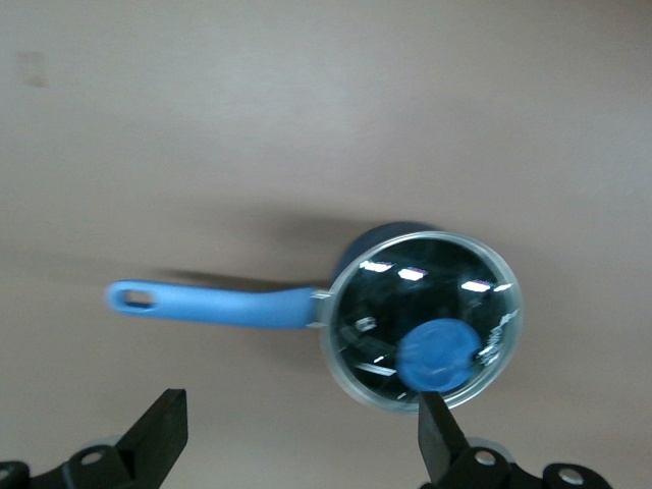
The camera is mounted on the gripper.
[request] Tell me the distance from the viewpoint to the spot at column 636, row 335. Use a full sentence.
[reply] The picture puts the spot at column 636, row 335 at a depth of 0.448 m.
[request] how far away is the spot at column 475, row 326 from the camera in this shot
Use a full sentence.
[reply] The distance between the camera and the spot at column 475, row 326 comes out to 0.335 m.
[request] So how much further back is the spot at column 267, row 440 than the spot at column 142, row 54, then? Use a full sentence.
[reply] The front-to-back separation from the spot at column 142, row 54 back to the spot at column 267, row 440 is 0.103 m.
